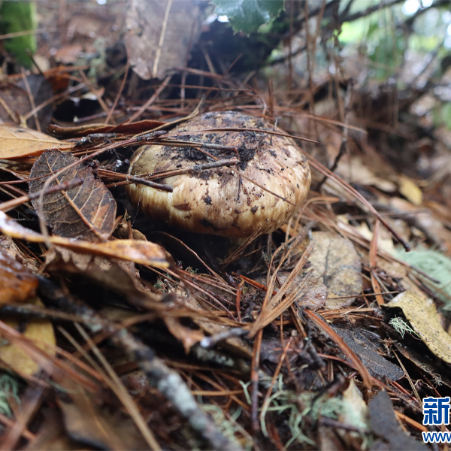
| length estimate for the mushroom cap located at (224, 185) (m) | 0.078 |
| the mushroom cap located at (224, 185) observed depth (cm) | 19.0 |
